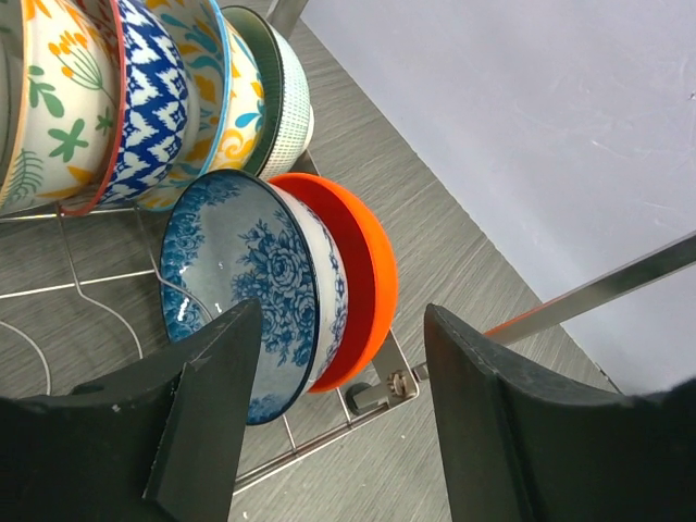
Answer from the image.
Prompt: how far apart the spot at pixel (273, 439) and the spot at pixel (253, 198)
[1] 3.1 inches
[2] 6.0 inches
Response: 2

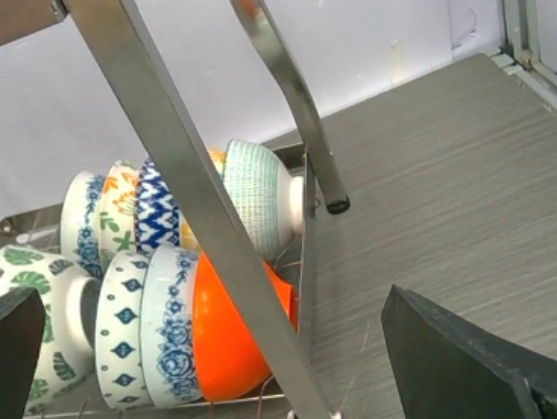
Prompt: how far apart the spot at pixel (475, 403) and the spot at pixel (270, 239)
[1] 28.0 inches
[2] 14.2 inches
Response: 2

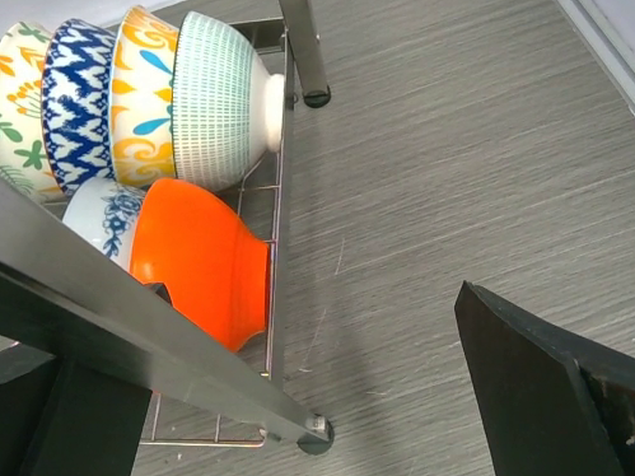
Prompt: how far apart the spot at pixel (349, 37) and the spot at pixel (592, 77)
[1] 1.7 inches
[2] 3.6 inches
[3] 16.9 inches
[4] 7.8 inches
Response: 4

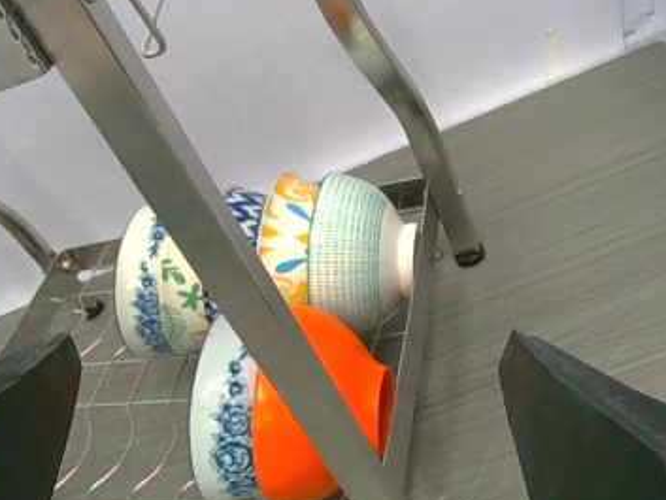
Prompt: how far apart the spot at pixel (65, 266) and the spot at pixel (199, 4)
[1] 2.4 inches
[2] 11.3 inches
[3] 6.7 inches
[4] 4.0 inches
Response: 2

